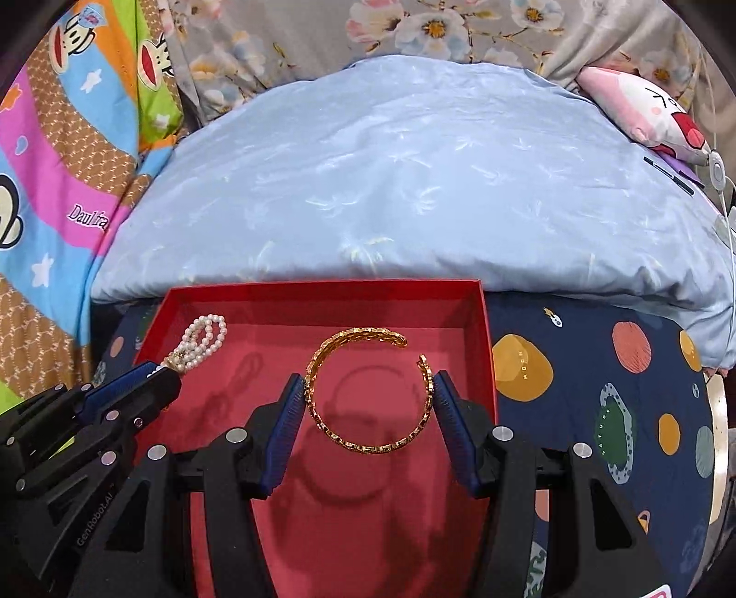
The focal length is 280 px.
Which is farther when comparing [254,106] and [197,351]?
[254,106]

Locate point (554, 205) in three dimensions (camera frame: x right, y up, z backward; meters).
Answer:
(0.174, 0.098, -0.213)

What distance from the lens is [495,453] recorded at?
0.07 metres

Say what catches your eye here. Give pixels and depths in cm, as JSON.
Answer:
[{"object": "planet blanket", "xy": [598, 391], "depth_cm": 14.4}]

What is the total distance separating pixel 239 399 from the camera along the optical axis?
0.604 feet

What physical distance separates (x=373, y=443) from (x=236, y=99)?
3.605ft

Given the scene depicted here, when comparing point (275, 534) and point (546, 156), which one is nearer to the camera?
point (275, 534)

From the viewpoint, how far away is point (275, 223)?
9.58 inches

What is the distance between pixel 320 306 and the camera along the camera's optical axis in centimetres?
19.0

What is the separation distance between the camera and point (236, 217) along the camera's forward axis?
10.38 inches

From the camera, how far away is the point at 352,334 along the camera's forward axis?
134mm

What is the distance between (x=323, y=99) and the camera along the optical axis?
541 millimetres

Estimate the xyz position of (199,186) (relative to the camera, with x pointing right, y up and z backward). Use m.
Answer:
(-0.252, 0.182, -0.338)

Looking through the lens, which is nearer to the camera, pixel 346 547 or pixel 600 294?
pixel 346 547

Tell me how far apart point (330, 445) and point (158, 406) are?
10.2 centimetres

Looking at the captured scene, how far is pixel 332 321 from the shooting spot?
7.91 inches

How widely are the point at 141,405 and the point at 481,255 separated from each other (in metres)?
0.22

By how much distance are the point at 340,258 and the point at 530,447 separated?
0.558ft
